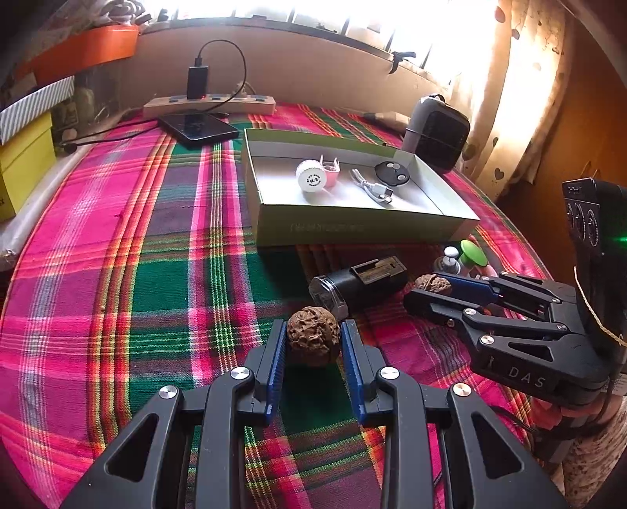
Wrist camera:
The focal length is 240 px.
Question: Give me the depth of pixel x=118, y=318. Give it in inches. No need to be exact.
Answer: 4 in

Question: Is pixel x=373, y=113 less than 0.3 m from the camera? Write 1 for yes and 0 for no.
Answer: 0

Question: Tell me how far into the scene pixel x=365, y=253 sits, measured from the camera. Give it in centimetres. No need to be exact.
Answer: 19 cm

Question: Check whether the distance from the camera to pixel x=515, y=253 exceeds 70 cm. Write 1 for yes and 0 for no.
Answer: 0

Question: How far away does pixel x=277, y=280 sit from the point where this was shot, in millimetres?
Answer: 150 mm

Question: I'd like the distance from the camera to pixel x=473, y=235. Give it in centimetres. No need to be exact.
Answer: 27 cm

